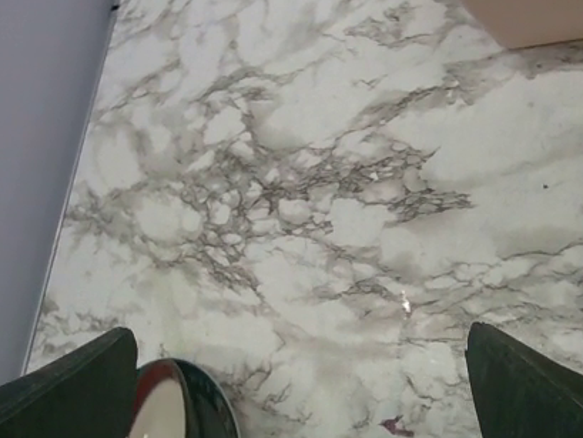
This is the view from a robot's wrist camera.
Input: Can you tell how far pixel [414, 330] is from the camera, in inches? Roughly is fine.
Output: Approximately 16 inches
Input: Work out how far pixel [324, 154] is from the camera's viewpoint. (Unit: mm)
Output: Approximately 502 millimeters
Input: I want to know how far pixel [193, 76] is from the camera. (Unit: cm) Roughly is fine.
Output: Approximately 65 centimeters
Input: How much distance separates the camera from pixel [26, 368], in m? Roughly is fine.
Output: Approximately 0.71 meters
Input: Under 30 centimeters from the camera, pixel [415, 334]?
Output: No
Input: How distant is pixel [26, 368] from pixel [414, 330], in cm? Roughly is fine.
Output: Approximately 54 centimeters
